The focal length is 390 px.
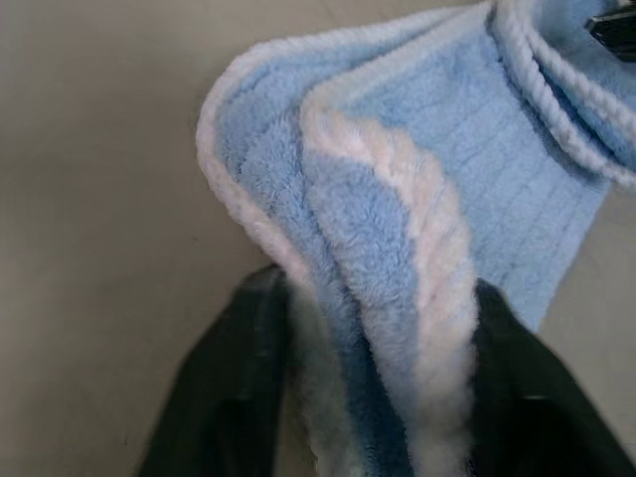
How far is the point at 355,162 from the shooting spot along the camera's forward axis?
3.09 inches

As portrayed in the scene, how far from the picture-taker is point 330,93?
96 millimetres

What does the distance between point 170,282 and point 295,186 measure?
0.037 m

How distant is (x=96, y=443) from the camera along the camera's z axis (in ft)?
0.263

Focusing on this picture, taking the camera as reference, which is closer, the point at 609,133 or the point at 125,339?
the point at 125,339

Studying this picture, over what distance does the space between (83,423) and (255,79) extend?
87 millimetres

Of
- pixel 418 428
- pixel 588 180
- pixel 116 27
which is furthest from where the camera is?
pixel 588 180

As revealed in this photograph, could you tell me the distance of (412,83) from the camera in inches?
4.43

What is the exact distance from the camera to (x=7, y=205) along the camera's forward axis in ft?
0.273

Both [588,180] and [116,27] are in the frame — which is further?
[588,180]

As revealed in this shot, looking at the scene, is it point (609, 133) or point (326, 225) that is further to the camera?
point (609, 133)

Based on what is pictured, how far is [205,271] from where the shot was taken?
0.092 metres

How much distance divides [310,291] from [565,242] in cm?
10.6

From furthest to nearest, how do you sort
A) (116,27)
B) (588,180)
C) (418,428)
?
(588,180) → (116,27) → (418,428)

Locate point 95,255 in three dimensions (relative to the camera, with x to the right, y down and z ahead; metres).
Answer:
(-0.050, 0.004, 0.088)

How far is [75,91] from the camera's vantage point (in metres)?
0.093

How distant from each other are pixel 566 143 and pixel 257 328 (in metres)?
0.127

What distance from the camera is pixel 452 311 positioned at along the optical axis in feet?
0.231

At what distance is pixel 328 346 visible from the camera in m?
0.085

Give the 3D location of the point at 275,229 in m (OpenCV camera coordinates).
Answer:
(-0.009, -0.002, 0.087)

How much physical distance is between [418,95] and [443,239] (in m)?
0.057

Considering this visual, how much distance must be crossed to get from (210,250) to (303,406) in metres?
0.042

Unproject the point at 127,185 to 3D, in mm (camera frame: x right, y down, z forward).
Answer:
(-45, -13, 92)
